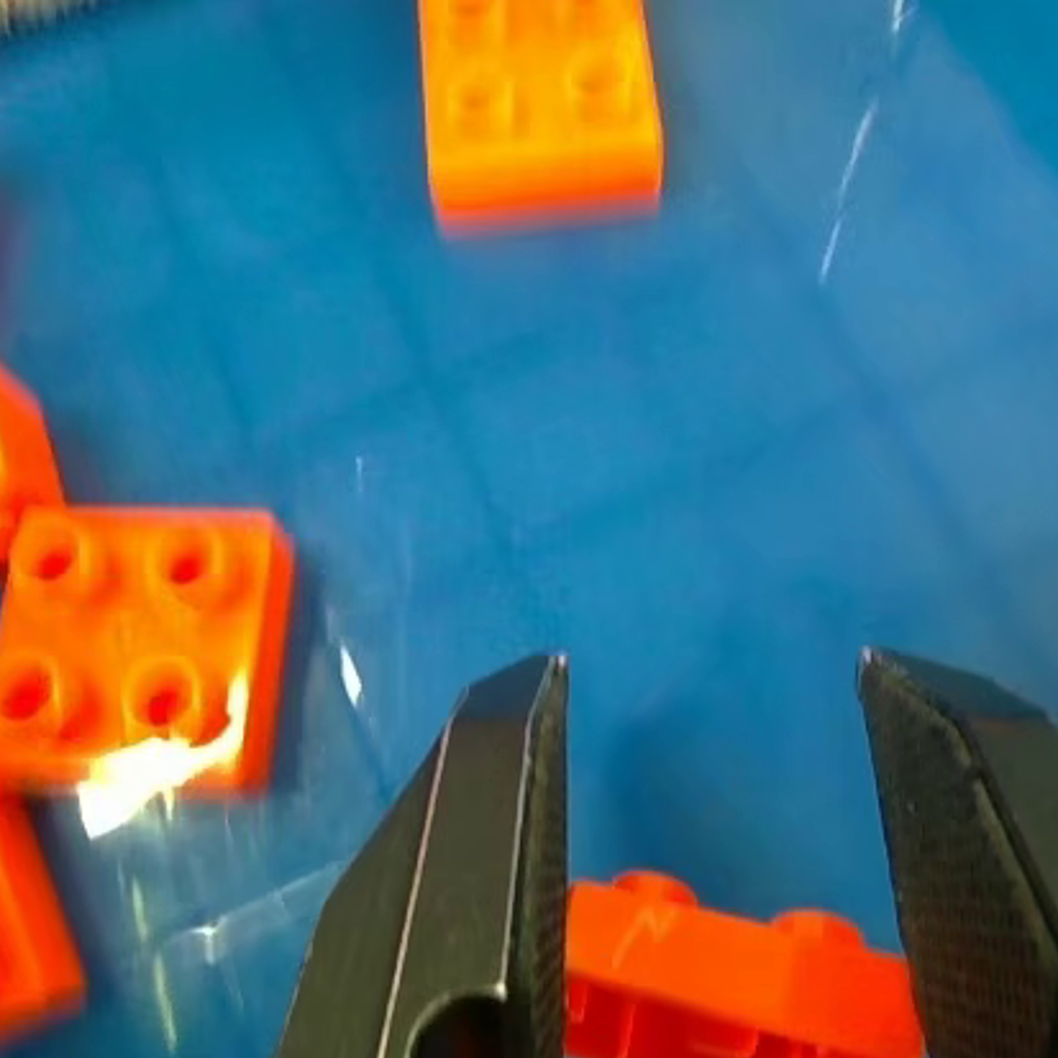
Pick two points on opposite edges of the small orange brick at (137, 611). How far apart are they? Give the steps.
Physical size: about 3.3 cm
Edge pixels: (131, 776), (141, 510)
Size in the image = sqrt((141 - 131)^2 + (776 - 510)^2) = 266 px
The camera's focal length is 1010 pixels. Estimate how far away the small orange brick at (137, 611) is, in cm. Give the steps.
Distance from the camera = focal length * physical size / size in the image = 1010 * 3.3 / 266 = 12.5 cm
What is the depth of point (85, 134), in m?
0.163
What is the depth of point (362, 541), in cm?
13.7
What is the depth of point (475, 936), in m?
0.063
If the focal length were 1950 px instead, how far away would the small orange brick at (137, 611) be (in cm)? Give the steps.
Distance from the camera = focal length * physical size / size in the image = 1950 * 3.3 / 266 = 24.2 cm
